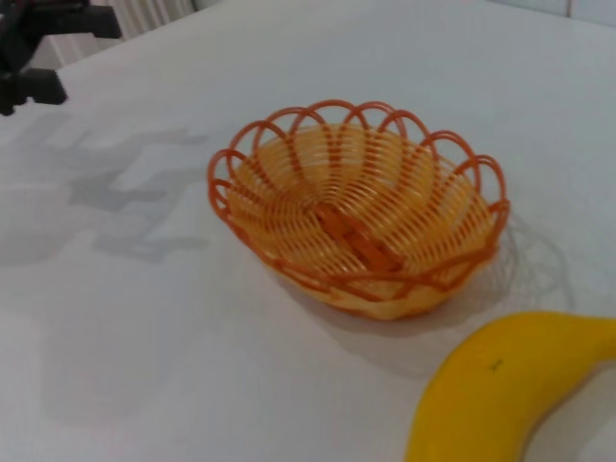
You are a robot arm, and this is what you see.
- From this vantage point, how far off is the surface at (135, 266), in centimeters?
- 38.2 cm.
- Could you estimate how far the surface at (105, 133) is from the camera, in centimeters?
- 52.5 cm.
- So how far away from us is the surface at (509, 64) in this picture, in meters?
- 0.479 m.
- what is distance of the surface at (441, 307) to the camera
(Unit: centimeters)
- 31.7 cm.
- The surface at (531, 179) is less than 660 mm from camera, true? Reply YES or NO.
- YES.
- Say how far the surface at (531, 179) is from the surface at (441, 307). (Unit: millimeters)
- 115 mm.
